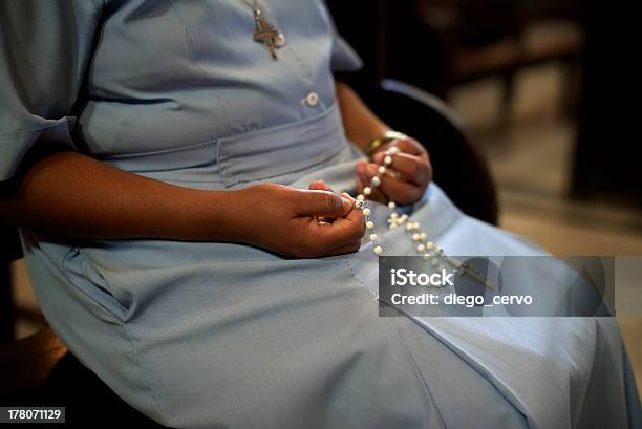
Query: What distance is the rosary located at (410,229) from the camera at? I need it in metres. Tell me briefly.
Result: The rosary located at (410,229) appears at a camera distance of 1.049 metres.
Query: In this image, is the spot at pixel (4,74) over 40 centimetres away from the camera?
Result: yes
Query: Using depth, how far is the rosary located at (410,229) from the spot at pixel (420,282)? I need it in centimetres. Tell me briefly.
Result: The distance from the rosary located at (410,229) to the spot at pixel (420,282) is 9.1 centimetres.
